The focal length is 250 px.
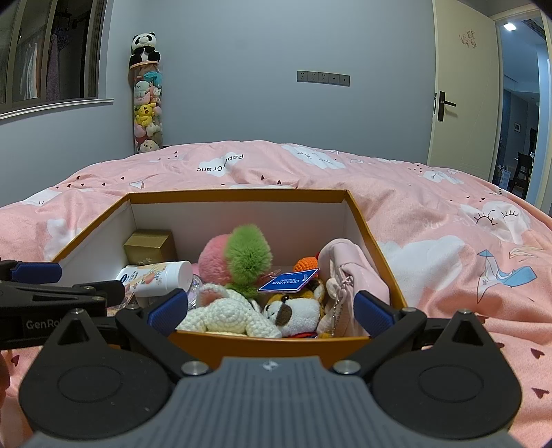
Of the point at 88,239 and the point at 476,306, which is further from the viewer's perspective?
the point at 88,239

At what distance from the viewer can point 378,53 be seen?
161.2 cm

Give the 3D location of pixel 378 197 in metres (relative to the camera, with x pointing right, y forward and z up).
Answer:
(0.168, 0.378, 0.054)

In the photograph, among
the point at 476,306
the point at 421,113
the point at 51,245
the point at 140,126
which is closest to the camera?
the point at 476,306

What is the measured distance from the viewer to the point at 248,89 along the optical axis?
190.4 cm

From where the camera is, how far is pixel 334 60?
171.2 centimetres

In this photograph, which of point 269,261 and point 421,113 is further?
point 421,113

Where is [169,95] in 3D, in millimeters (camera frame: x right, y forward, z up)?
(-929, 1986, 1246)

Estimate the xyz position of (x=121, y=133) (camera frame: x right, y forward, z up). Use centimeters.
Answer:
(-129.5, 184.0, 84.6)

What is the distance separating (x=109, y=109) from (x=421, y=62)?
102.63 inches

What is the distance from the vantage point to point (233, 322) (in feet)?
0.630

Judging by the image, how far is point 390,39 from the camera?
1.524 meters

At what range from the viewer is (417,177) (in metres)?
0.871

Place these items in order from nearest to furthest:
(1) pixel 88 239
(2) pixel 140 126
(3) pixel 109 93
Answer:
(1) pixel 88 239 → (3) pixel 109 93 → (2) pixel 140 126

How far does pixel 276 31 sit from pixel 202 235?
6.930ft

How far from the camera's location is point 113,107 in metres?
1.655

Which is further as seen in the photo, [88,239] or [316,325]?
[88,239]

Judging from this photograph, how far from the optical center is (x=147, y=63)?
66.25 inches

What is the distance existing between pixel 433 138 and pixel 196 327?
7.535 feet

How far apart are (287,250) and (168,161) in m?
0.707

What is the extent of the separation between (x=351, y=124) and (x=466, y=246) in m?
1.932

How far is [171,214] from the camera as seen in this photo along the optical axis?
33.4cm

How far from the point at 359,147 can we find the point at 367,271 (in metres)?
2.041
